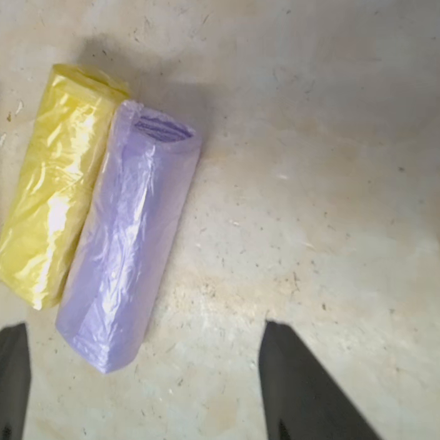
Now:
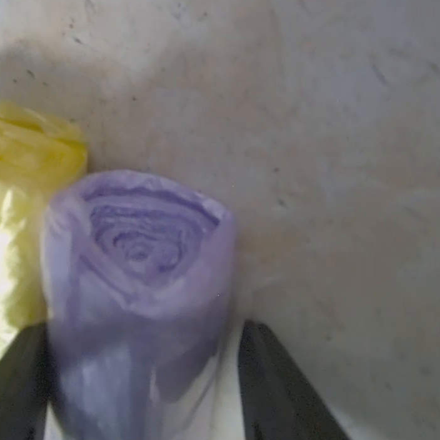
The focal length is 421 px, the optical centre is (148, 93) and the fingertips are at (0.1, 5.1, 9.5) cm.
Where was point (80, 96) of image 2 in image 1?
[131, 68]
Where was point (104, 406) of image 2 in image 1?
[130, 200]
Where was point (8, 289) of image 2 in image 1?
[85, 149]
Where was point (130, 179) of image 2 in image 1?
[152, 113]
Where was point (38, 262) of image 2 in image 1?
[107, 136]
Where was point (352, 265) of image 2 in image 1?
[252, 166]
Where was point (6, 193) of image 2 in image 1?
[98, 98]
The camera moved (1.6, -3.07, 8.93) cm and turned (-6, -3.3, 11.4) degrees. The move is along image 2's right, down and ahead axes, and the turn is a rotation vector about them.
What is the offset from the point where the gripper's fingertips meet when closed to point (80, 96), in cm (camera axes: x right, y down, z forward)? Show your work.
In image 1: (131, 68)
Lens distortion: small
With the camera's turn undone = (131, 68) rotated by (6, 3.3, -11.4) degrees = (146, 25)
Parallax in y = 25 − 96 = -71 px
Pixels from centre = 25 − 93 = -68 px
Depth = (focal length × move down − pixels from centre × move ahead) / parallax = (421 × (-3.07) − (-68) × 8.93) / (-71) = (-1292.47 − (-607.24)) / (-71) = -685.23 / (-71) = 9.7 cm
Right of the camera = (x − centre x) × depth / focal length = (80 − 148) × 9.7 / 421 = -1.6 cm
Down from the camera = (y − centre y) × depth / focal length = (96 − 93) × 9.7 / 421 = 0.1 cm
From the fingertips = (right, down, depth) − fingertips = (-1.6, 0.1, 9.7) − (0.1, 5.1, 9.5) = (-1.7, -5.0, 0.2) cm
Is that point where the fingertips would close? no
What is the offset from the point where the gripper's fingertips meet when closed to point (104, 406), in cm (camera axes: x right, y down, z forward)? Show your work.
In image 1: (130, 200)
Lens distortion: small
With the camera's turn undone = (130, 200) rotated by (6, 3.3, -11.4) degrees = (171, 153)
Parallax in y = 153 − 406 = -253 px
Pixels from centre = 153 − 93 = 60 px
Depth = (focal length × move down − pixels from centre × move ahead) / parallax = (421 × (-3.07) − 60 × 8.93) / (-253) = (-1292.47 − 535.8) / (-253) = -1828.27 / (-253) = 7.2 cm
Right of the camera ≈ -0.8 cm
Down from the camera ≈ 5.0 cm
From the fingertips = (right, down, depth) − fingertips = (-0.8, 5.0, 7.2) − (0.1, 5.1, 9.5) = (-0.9, -0.1, -2.3) cm
Is that point where the fingertips would close? maybe
